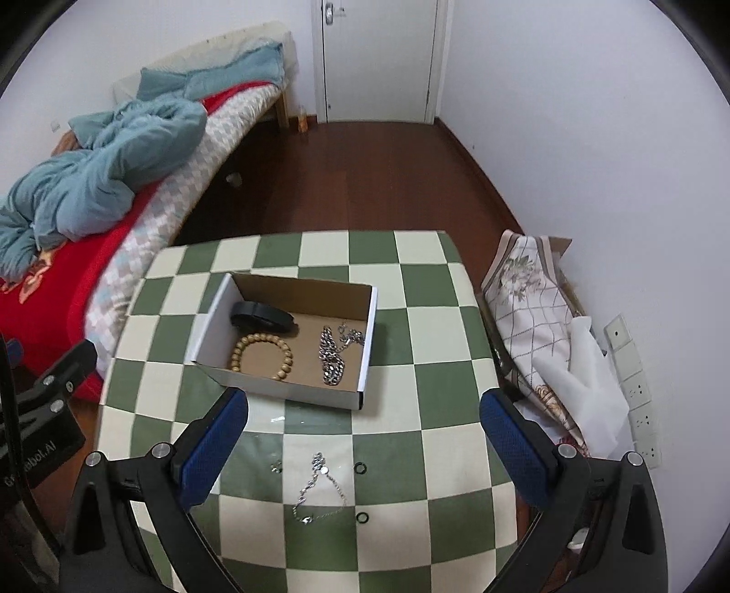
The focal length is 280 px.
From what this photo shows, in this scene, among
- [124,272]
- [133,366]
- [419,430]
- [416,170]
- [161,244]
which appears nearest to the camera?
[419,430]

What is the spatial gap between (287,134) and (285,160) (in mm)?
477

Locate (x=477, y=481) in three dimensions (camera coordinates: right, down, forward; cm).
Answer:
(12.6, 19.0, 25.0)

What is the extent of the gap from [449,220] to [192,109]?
109.2 centimetres

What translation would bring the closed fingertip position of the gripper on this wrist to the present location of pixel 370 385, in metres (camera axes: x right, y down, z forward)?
(0.007, 0.051, 0.187)

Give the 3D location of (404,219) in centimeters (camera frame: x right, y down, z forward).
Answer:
(17.7, -39.3, 117.1)

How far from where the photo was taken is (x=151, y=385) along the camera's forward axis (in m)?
0.30

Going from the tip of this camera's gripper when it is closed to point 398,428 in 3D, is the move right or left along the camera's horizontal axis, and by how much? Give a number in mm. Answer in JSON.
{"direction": "right", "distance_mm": 38}

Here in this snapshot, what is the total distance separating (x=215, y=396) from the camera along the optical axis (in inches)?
11.78

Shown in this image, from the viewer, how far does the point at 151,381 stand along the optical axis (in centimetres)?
30.1

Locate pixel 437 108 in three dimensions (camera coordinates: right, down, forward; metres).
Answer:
(0.596, -1.618, 1.780)

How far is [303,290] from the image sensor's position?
1.062 feet

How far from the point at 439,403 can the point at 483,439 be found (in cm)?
7.0

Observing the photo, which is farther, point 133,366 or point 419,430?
point 133,366

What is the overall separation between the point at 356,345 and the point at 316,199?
1089 mm

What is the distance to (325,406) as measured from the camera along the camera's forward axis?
0.987ft

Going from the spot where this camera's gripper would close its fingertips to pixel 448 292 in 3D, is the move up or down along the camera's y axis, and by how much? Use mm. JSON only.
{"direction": "up", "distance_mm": 61}

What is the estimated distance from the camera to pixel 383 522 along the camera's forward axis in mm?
229

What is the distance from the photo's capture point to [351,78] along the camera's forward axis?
156.2 cm

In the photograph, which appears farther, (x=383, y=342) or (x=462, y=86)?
(x=462, y=86)

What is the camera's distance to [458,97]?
140.1 cm

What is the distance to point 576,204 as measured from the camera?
26.75 inches

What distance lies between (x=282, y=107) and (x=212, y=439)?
7.530 ft

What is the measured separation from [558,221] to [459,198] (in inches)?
23.22

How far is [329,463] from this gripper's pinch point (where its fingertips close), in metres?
0.19

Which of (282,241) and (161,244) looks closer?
(282,241)

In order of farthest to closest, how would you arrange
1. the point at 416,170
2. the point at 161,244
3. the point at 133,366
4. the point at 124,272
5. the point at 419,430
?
the point at 416,170 → the point at 161,244 → the point at 124,272 → the point at 133,366 → the point at 419,430
